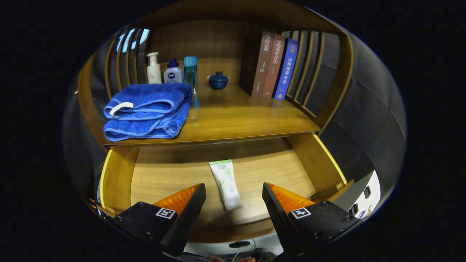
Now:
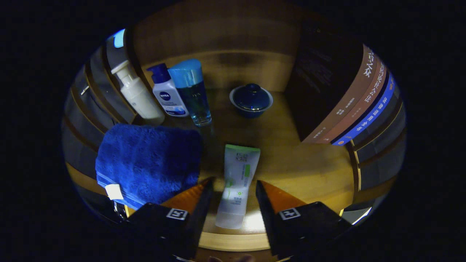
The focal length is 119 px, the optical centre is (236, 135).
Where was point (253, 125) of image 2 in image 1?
[220, 93]
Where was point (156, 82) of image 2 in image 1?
[169, 66]
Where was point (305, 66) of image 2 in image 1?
[246, 61]
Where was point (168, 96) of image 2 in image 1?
[173, 76]
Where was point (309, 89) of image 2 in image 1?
[248, 70]
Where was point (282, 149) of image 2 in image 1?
[239, 98]
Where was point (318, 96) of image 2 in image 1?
[252, 70]
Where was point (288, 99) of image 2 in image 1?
[241, 84]
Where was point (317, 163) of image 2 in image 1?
[265, 104]
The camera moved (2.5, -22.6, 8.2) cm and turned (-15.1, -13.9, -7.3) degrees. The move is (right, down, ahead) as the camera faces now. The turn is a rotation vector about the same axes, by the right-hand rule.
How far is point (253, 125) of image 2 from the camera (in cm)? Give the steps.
Match in image 1: (220, 93)
Lens distortion: too large to triangulate
Depth by eye ≈ 22.5 cm
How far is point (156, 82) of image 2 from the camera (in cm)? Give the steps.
Match in image 1: (169, 66)
Lens distortion: too large to triangulate
Depth by eye ≈ 14.3 cm
